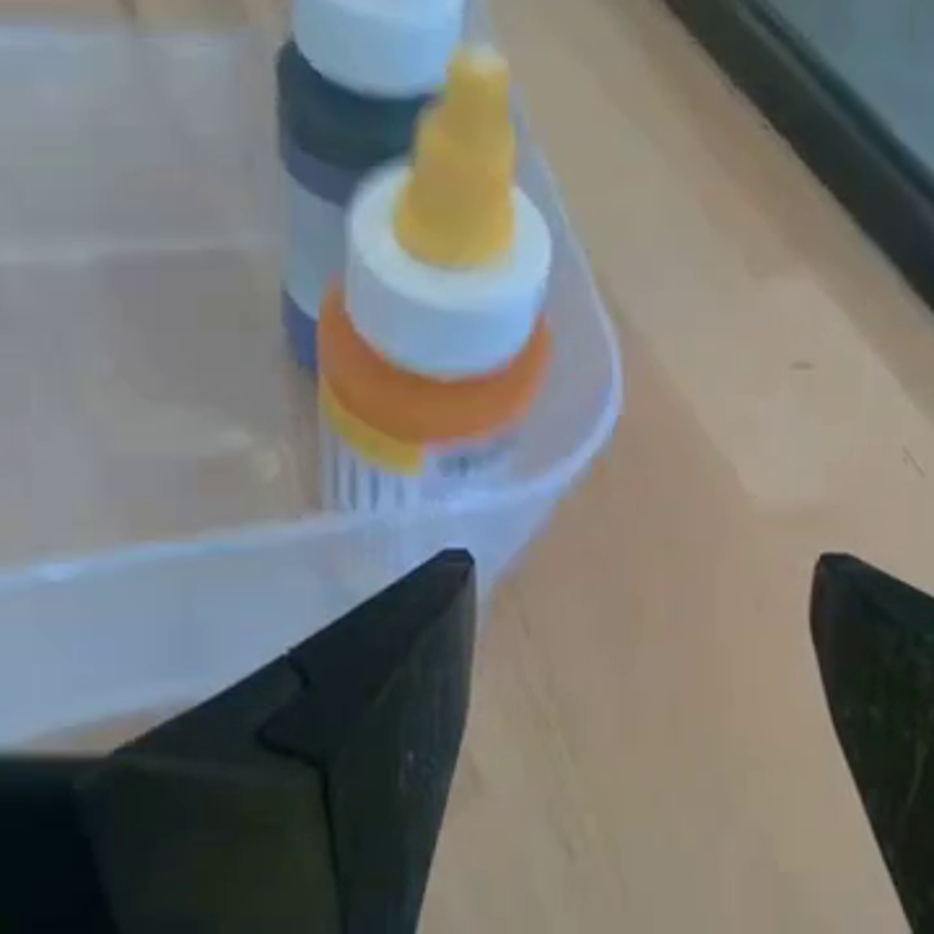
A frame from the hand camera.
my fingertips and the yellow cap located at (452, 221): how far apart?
about 6.0 cm
